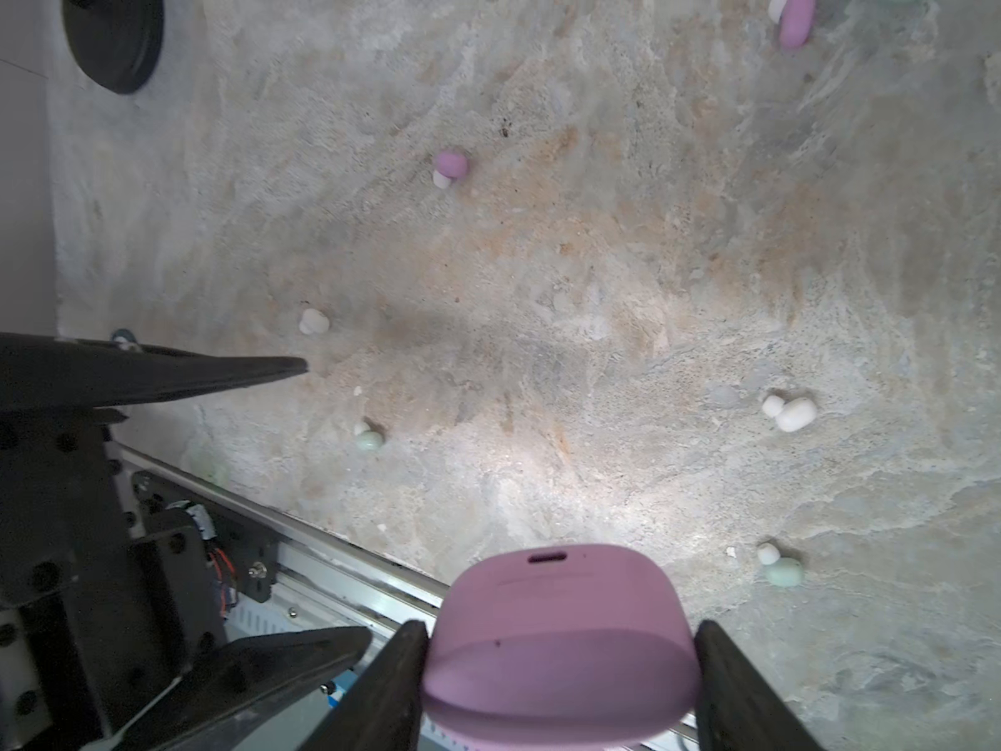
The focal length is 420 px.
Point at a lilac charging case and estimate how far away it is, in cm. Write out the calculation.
Pixel: (563, 663)
Edges: (427, 654), (692, 641)
Size in pixels = sqrt((692 - 427)^2 + (654 - 641)^2) = 265 px
Physical size: about 5.5 cm
Depth = focal length * physical size / size in pixels = 420 * 5.5 / 265 = 8.7 cm
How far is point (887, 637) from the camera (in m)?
0.252
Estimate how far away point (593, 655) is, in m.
0.083
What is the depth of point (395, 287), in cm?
32.7
